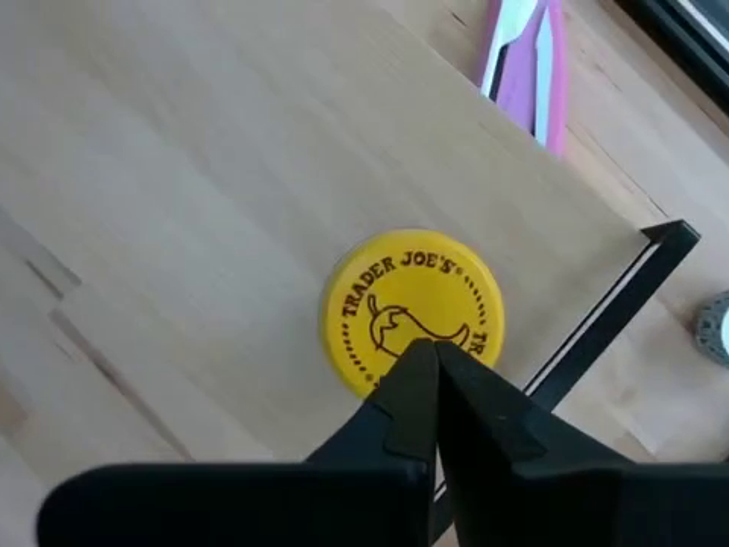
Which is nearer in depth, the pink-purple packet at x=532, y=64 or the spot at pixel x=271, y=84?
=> the spot at pixel x=271, y=84
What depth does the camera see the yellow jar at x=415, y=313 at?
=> 13cm
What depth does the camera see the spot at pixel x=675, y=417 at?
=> 37cm
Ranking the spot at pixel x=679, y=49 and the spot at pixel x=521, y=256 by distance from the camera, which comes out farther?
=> the spot at pixel x=679, y=49
